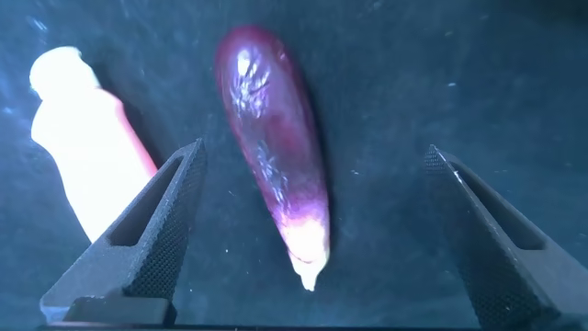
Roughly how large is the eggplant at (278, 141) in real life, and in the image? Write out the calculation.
True size ≈ 15.0 cm
Edge pixels: (241, 26), (320, 271)
Size in pixels = √((320 − 241)² + (271 − 26)²) = 257 px
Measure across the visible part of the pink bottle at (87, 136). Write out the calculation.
True size ≈ 4.8 cm
Edge pixels: (53, 156), (125, 116)
Size in pixels = √((125 − 53)² + (156 − 116)²) = 82 px
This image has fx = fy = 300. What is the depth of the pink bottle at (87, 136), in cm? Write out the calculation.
Distance = focal length × true size / size in pixels = 300 × 4.8 / 82 = 17.6 cm
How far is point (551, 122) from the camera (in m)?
0.173
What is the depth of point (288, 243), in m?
0.178
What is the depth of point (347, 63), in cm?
16.8
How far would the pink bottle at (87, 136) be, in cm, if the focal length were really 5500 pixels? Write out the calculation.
Distance = focal length × true size / size in pixels = 5500 × 4.8 / 82 = 322.0 cm
